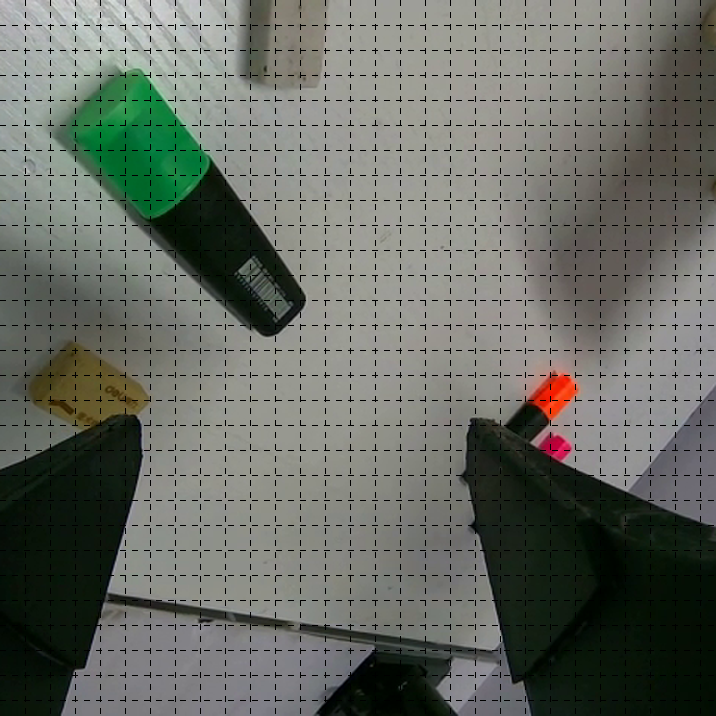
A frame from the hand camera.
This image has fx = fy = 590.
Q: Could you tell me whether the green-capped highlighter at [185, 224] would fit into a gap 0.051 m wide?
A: Yes
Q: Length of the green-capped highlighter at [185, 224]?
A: I'd put the green-capped highlighter at [185, 224] at 0.103 m.
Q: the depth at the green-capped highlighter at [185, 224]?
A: Around 0.179 m.
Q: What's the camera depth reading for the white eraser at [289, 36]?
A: Depth: 0.173 m.
